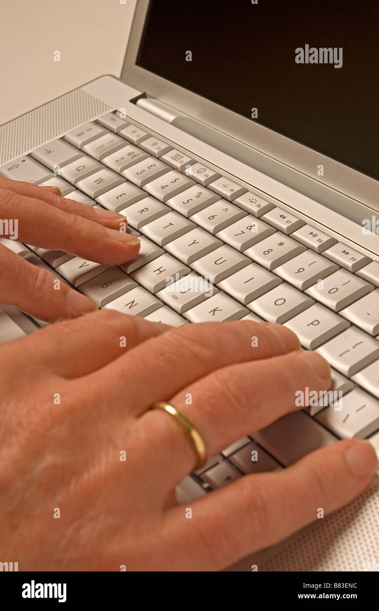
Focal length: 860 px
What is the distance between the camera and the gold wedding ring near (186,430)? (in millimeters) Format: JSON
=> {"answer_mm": 227}
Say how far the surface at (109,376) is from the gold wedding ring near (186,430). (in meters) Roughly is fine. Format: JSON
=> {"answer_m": 0.03}
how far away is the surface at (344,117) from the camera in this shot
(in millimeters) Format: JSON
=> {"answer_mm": 301}
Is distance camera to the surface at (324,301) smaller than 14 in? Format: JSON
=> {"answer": true}
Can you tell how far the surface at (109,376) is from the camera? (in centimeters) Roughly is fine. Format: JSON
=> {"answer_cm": 24}
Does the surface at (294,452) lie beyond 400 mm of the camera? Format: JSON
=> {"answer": false}
